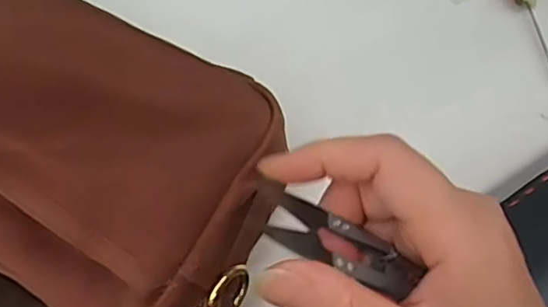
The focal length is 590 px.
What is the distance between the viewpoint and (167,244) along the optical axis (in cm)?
21.5

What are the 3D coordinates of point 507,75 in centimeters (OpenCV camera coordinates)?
(12.2, -4.1, 31.2)

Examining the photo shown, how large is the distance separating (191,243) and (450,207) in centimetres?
9.2

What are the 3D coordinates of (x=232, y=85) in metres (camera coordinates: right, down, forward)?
(-0.017, -0.028, 0.240)

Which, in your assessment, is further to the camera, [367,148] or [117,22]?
[117,22]

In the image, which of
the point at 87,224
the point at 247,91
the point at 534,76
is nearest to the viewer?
the point at 87,224

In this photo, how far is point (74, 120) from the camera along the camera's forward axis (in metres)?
0.220

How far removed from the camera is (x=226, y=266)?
229 mm

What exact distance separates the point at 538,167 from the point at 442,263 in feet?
0.486

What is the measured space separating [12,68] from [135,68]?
0.049 m

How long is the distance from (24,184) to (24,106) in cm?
3.3

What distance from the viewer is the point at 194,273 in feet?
0.718

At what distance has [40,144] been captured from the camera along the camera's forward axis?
0.214 m

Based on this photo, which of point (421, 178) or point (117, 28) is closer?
point (421, 178)

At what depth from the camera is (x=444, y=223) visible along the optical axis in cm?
18.7

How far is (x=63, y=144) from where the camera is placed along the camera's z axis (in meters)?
0.215

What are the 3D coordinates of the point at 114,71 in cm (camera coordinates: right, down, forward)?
(-6.4, -3.3, 23.5)

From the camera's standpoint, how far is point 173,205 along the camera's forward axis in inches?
8.56

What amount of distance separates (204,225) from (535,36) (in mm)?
211

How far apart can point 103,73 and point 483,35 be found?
0.204 m

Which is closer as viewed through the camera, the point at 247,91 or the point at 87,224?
the point at 87,224

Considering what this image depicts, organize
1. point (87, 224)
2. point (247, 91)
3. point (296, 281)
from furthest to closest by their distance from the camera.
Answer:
1. point (247, 91)
2. point (87, 224)
3. point (296, 281)

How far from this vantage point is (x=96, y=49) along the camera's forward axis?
24.1 centimetres
